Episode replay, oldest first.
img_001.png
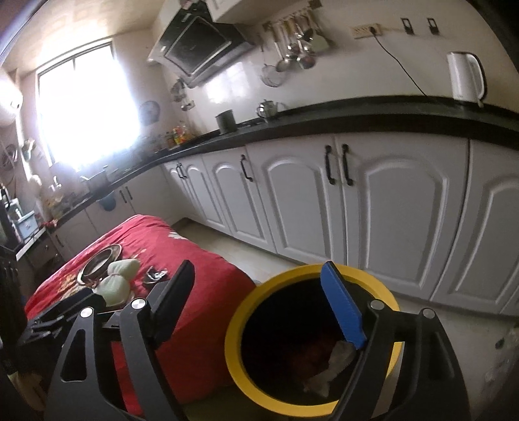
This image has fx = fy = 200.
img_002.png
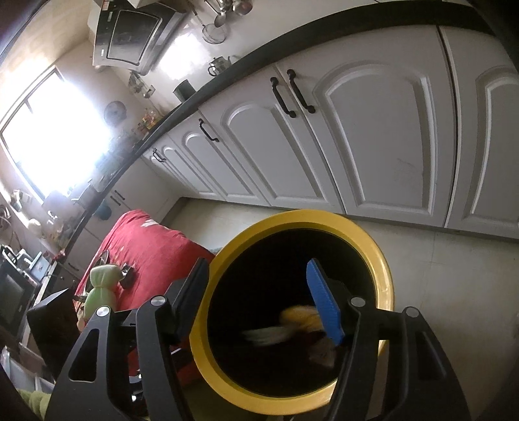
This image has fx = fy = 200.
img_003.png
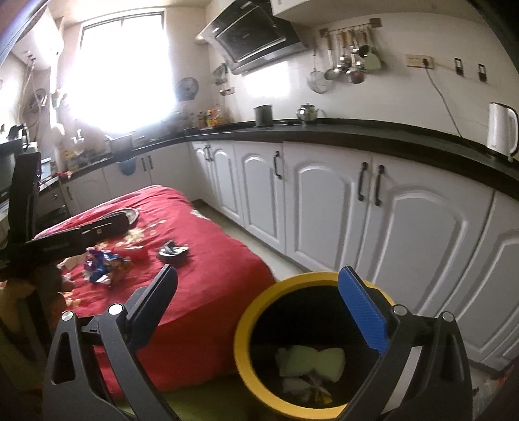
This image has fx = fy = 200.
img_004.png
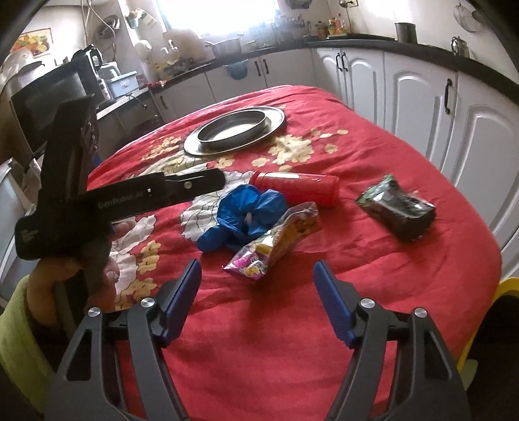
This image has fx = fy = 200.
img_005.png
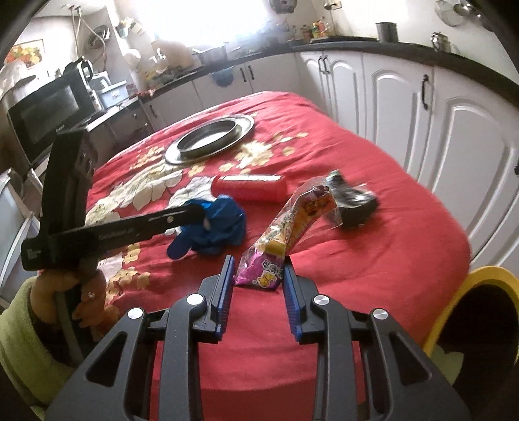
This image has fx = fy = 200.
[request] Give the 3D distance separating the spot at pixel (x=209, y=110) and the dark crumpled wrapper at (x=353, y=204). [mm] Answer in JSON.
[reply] {"estimate_mm": 676}
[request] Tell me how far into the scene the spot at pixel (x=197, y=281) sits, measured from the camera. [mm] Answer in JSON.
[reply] {"estimate_mm": 177}
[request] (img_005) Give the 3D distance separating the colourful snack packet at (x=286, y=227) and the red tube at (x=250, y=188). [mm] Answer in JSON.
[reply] {"estimate_mm": 114}
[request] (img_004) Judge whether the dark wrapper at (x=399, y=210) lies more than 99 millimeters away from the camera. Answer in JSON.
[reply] {"estimate": true}
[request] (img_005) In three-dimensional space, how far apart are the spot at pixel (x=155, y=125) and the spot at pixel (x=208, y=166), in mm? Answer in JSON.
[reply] {"estimate_mm": 1458}
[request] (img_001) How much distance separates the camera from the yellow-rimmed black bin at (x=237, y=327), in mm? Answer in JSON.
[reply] {"estimate_mm": 286}
